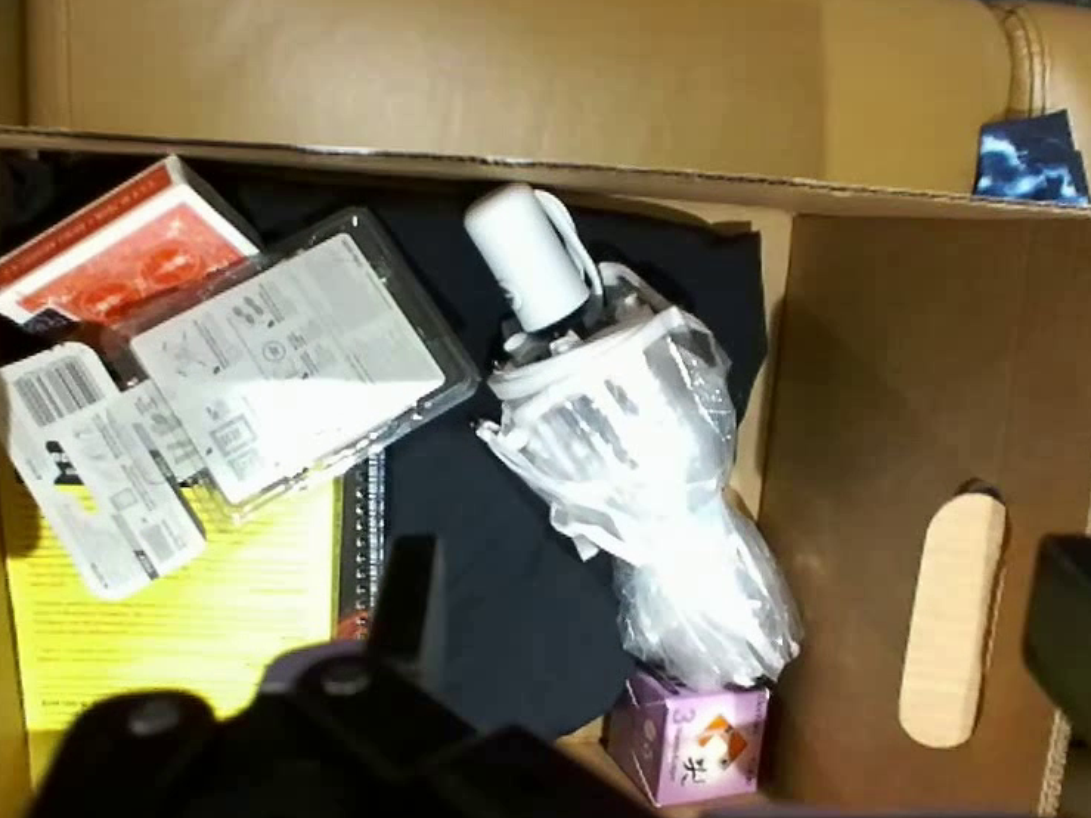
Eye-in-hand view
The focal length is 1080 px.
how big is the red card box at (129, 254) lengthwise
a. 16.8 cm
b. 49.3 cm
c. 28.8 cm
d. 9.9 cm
d. 9.9 cm
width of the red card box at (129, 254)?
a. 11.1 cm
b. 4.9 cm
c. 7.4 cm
b. 4.9 cm
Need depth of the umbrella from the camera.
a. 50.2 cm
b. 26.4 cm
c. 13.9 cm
a. 50.2 cm
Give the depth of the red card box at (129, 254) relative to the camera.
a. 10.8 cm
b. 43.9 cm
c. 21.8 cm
b. 43.9 cm
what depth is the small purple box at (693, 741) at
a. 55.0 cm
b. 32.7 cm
a. 55.0 cm
